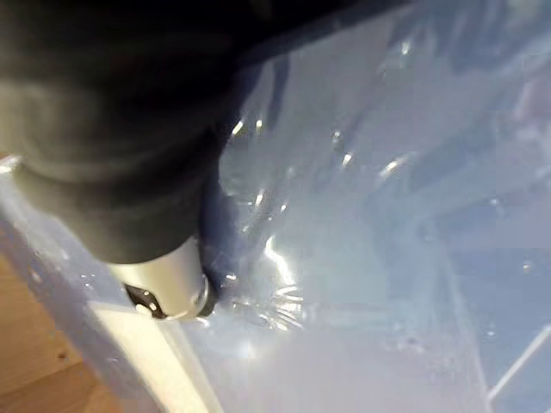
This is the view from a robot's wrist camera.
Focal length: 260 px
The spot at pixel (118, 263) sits 7.4 centimetres from the camera.
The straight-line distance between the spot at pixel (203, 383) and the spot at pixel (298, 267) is 10.3 centimetres.
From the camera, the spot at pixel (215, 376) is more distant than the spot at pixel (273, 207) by 5.7 centimetres.
